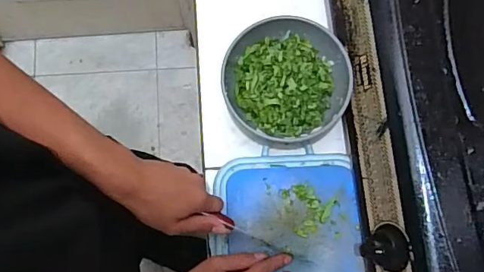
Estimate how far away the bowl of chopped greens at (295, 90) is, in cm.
61.0
